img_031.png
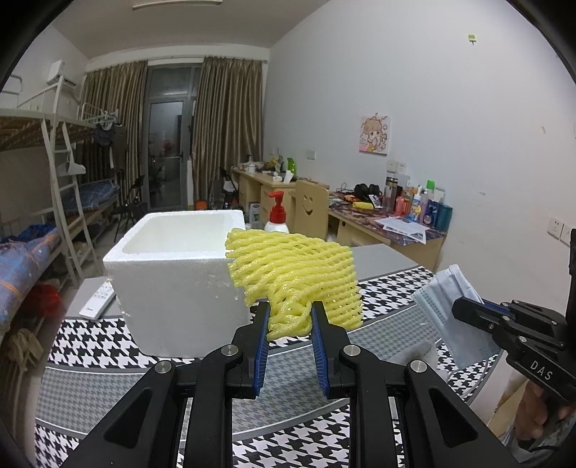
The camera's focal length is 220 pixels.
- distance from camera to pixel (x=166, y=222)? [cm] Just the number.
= 33
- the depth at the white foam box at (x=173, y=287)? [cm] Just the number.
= 21
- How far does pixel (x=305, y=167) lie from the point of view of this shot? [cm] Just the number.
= 239
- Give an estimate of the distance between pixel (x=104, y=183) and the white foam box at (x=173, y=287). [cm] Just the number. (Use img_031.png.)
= 352
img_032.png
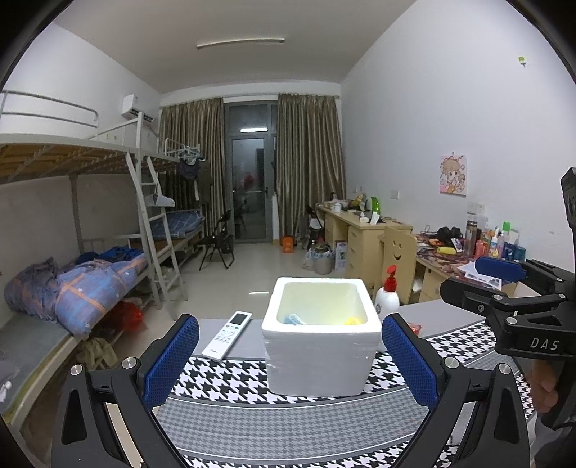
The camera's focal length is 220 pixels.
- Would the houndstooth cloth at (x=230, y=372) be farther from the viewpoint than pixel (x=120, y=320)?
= no
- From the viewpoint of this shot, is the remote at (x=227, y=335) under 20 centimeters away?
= no
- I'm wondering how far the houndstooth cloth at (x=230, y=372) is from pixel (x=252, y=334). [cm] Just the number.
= 13
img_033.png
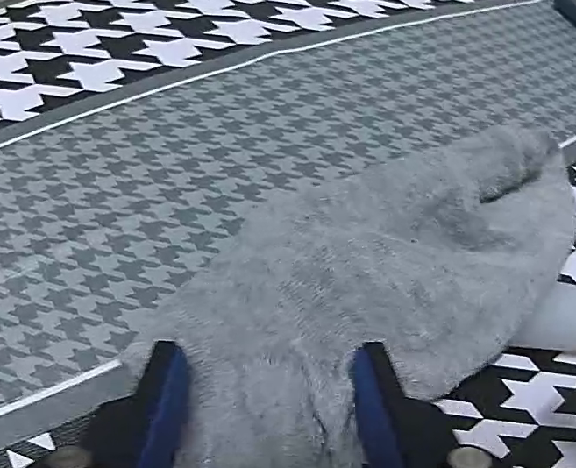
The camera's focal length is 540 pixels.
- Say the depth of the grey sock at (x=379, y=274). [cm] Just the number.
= 14
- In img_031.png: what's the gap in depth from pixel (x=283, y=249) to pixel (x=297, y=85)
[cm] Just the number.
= 211
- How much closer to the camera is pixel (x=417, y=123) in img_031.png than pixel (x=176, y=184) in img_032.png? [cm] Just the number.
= 237
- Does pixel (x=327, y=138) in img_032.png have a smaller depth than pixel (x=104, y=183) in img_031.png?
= no
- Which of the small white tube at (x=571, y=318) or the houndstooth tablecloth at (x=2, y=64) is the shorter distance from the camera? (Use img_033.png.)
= small white tube
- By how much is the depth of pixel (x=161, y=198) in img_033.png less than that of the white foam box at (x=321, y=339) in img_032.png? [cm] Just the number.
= 12
